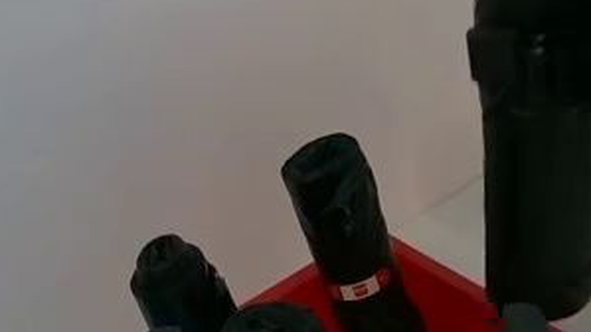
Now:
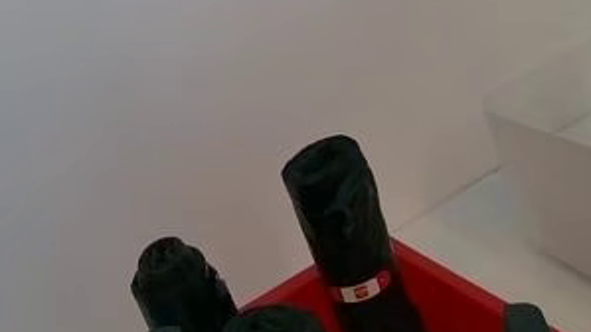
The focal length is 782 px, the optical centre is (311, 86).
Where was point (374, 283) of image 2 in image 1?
[373, 281]
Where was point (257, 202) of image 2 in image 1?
[257, 200]
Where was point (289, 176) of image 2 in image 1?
[288, 174]
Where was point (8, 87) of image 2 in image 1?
[7, 85]
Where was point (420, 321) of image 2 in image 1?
[420, 319]
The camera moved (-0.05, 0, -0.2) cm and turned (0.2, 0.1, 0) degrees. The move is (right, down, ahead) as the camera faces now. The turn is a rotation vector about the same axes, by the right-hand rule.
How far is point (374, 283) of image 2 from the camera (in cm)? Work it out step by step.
Match in image 1: (373, 281)
Lens distortion: small
With the camera's turn undone = (373, 281) rotated by (-0.2, -0.1, 0) degrees = (372, 284)
Disparity in x = 372 − 374 = -2 px, too small to triangulate
Depth by eye ≈ 41.8 cm
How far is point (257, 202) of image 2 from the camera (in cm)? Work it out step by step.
Match in image 1: (257, 200)
Lens distortion: small
With the camera's turn undone = (257, 200) rotated by (-0.2, -0.1, 0) degrees = (256, 203)
Disparity in x = 256 − 257 = -1 px, too small to triangulate
Depth by eye ≈ 56.9 cm
